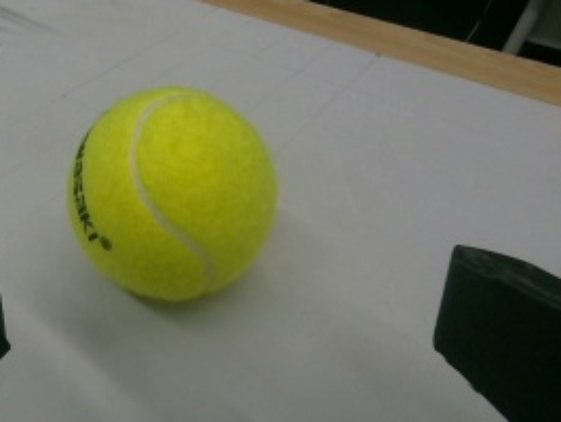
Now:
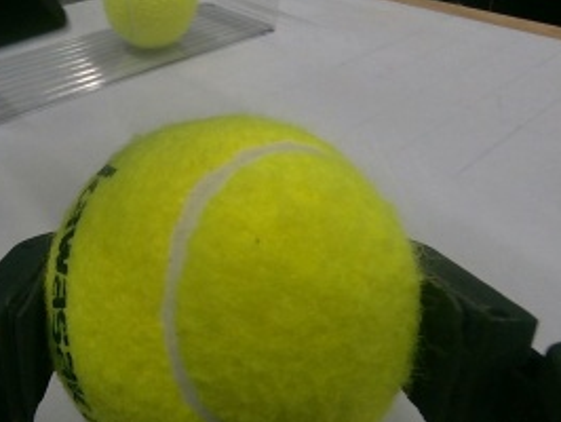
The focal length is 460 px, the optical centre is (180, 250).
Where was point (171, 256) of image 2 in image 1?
moved
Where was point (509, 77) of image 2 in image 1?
[257, 97]
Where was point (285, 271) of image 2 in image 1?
moved
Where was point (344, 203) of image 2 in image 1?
moved
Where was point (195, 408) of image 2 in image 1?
moved
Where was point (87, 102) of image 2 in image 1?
out of view
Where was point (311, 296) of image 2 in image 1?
moved
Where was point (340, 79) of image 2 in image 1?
[53, 121]
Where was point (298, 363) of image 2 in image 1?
moved
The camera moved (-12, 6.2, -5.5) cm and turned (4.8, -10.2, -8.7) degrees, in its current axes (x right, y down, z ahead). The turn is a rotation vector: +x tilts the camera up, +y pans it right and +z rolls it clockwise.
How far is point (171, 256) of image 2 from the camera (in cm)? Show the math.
In image 1: it moved, so can't triangulate
Depth by eye: about 5.2 cm
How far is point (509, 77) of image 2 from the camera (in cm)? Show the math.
In image 1: (257, 97)
Lens distortion: small
With the camera's turn undone = (257, 97) rotated by (-4.8, 10.2, 8.7) degrees = (362, 152)
Parallax in x = 362 - 509 = -147 px
Pixels from centre = 362 - 180 = 182 px
Depth = (focal length * move right - pixels from centre * move ahead) / parallax = (460 * (-12) - 182 * (-5.5)) / (-147) = (-5520 - (-1001)) / (-147) = -4519 / (-147) = 30.7 cm
